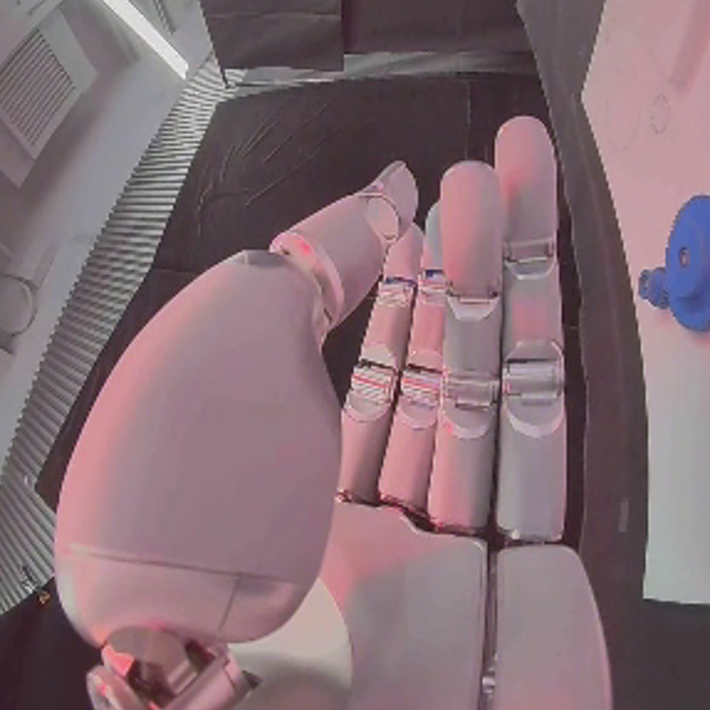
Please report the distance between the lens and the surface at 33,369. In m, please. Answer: 0.937
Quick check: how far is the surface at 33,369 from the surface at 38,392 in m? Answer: 0.093
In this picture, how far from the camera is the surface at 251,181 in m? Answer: 1.009
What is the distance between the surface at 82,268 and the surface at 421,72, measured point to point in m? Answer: 1.478
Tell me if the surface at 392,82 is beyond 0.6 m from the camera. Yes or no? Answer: yes
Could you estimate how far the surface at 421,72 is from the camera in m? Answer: 1.020
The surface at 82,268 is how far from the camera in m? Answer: 1.077
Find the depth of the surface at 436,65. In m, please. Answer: 0.995
